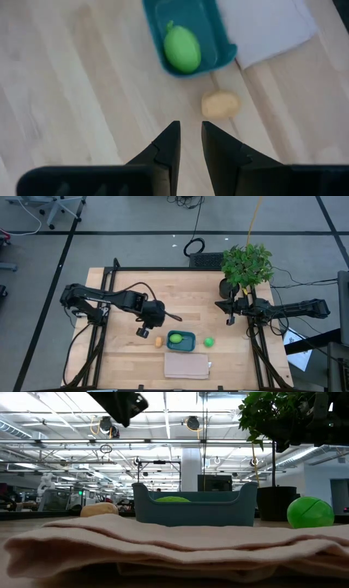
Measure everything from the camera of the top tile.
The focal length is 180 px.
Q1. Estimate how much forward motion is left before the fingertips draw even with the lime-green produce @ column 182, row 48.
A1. 16.1 centimeters.

